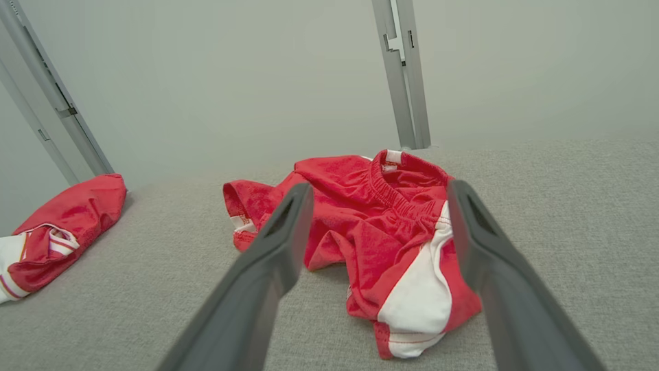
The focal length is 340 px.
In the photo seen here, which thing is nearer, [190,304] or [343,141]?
[190,304]

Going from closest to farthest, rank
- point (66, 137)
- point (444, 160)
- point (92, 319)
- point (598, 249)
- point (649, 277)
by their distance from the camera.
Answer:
point (649, 277) < point (598, 249) < point (92, 319) < point (444, 160) < point (66, 137)

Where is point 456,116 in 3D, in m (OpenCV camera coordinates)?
(0.283, -0.153, 0.722)

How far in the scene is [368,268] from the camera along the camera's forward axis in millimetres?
251

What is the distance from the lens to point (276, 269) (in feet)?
0.28

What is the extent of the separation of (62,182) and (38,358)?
0.96 meters

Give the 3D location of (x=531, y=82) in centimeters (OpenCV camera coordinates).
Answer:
(40.8, -20.6, 63.1)

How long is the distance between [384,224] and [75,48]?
3.656 feet

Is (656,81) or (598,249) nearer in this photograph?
(598,249)

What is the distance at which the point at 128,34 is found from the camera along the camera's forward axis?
90.8 cm

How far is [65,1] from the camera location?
0.92 m

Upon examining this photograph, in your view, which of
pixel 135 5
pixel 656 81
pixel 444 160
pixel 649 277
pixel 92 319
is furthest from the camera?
pixel 135 5

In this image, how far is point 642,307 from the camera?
19.5 centimetres

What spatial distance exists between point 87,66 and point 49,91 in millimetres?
171

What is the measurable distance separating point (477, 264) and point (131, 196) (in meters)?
0.69

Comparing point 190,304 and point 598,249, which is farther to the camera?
point 190,304

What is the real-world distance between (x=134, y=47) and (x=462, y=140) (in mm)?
873

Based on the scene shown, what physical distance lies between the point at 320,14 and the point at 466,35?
1.019ft

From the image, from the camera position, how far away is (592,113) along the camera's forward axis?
2.031ft

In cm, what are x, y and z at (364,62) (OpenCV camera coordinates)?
(8.0, -27.3, 74.0)

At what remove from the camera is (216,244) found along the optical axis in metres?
0.40

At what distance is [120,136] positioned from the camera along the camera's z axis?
1.11m

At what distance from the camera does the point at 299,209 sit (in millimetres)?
101
